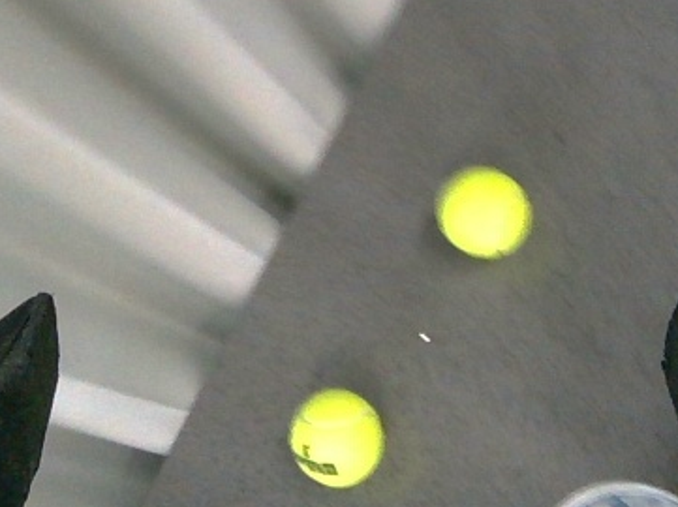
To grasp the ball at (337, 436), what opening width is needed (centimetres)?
6.8 centimetres

